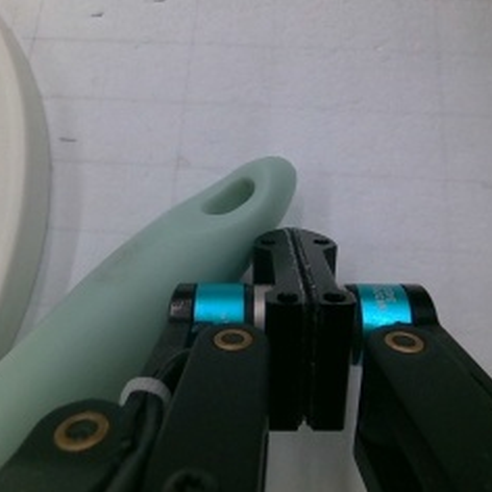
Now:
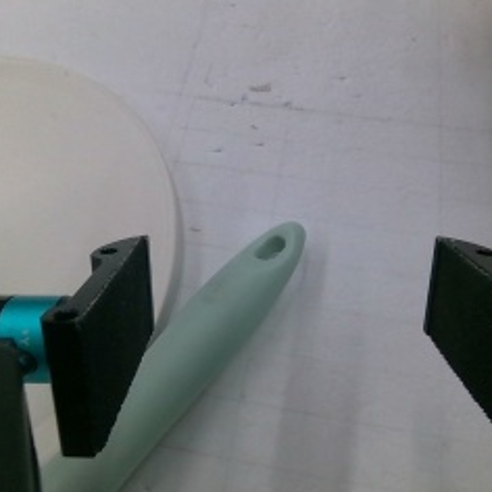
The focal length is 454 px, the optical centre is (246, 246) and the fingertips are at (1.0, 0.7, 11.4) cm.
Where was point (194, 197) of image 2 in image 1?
[65, 90]
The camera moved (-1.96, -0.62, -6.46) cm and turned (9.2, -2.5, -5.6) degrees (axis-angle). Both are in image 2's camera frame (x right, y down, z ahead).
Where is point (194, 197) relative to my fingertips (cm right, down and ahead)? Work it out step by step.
Match in image 1: (65, 90)
Lens distortion: small
Without the rotation = (65, 90) rotated by (-9.2, 2.5, 5.6) degrees = (106, 155)
Shift in x = 106 − 194 = -88 px
Pixels from centre = 106 − 246 = -140 px
Depth = (focal length × move right − pixels from centre × move ahead) ÷ shift = (454 × (-1.96) − (-140) × (-6.46)) ÷ (-88) = (-889.84 − 904.4) ÷ (-88) = -1794.24 ÷ (-88) = 20.4 cm
Right of the camera = (x − centre x) × depth ÷ focal length = (194 − 246) × 20.4 ÷ 454 = -2.3 cm
Down from the camera = (y − centre y) × depth ÷ focal length = (197 − 246) × 20.4 ÷ 454 = -2.2 cm
Offset = (right, down, depth) − fingertips = (-2.3, -2.2, 20.4) − (1.0, 0.7, 11.4) = (-3.3, -2.9, 9.0) cm
Between the fingers? no
